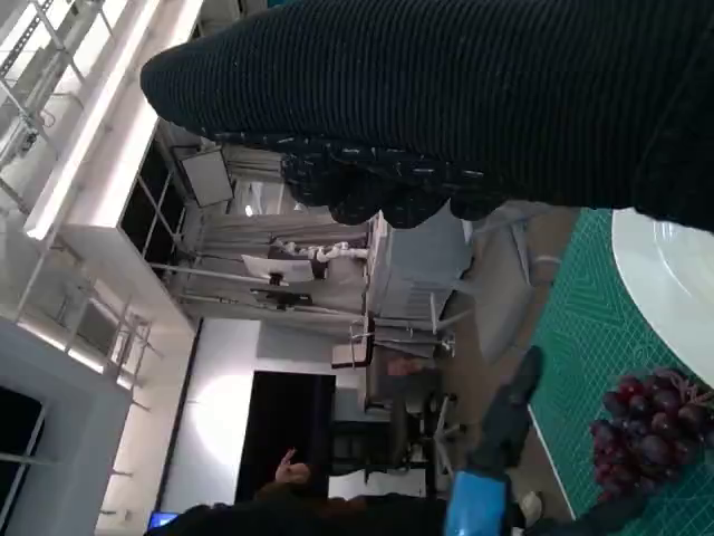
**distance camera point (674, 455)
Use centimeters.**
32.9 cm.

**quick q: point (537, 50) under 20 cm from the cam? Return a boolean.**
True

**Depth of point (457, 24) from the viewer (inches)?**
2.7 in.

